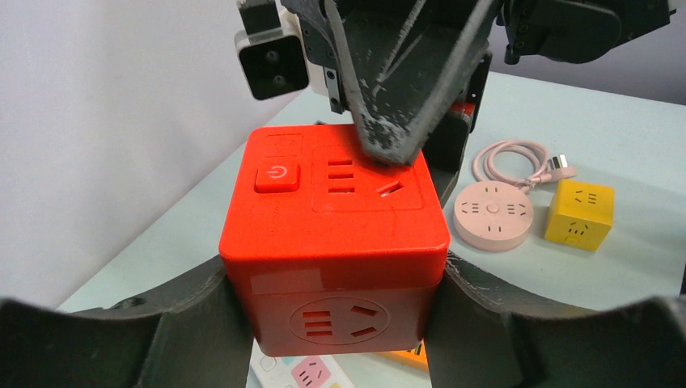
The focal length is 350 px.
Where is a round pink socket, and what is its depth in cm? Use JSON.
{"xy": [493, 208], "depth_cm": 46.9}
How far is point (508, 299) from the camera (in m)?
0.073
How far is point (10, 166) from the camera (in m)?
0.436
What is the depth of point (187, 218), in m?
0.608
